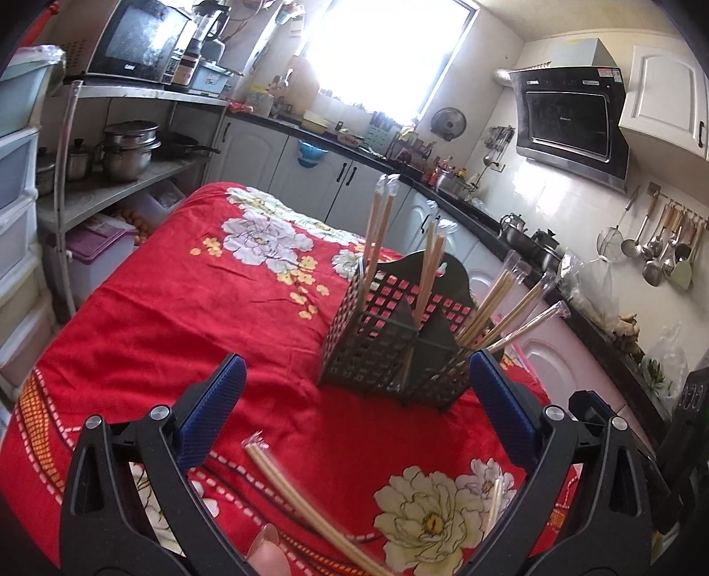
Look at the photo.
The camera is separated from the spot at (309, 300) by 38.2 centimetres.
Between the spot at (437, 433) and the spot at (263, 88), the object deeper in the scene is the spot at (263, 88).
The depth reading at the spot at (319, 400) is 25.2 centimetres.
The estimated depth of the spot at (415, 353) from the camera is 25.6 centimetres.
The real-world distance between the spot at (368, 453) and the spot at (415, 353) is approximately 10.8 centimetres.
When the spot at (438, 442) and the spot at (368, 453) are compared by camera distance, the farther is the spot at (438, 442).
